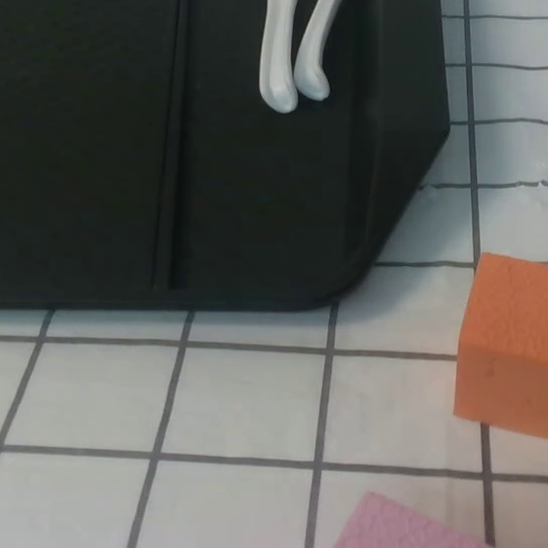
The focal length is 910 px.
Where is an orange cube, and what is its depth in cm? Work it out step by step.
Position in the image: (533, 300)
Endpoints: (509, 428), (541, 264)
Size in the image = √((541 - 509)² + (428 - 264)²) = 167 px
Real size ≈ 4.7 cm
Depth = focal length × real size / size in the image = 910 × 4.7 / 167 = 25.6 cm
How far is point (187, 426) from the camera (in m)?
0.27
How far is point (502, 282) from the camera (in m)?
0.25
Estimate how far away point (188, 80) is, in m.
0.39
